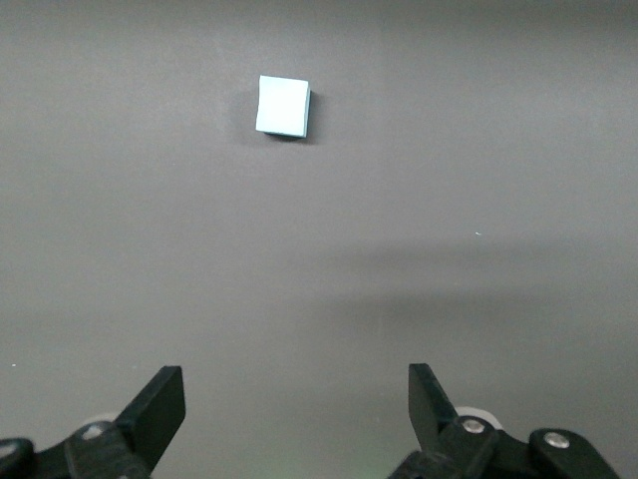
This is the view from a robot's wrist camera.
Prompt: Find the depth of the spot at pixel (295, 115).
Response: 46.0 centimeters

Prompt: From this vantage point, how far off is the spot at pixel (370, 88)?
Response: 50.2 centimeters

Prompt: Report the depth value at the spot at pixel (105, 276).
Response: 55.9 centimeters

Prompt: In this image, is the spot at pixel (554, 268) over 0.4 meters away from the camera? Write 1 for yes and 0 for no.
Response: 1

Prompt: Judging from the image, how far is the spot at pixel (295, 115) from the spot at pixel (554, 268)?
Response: 42.2 centimeters

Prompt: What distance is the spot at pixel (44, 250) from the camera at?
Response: 55.2 centimeters

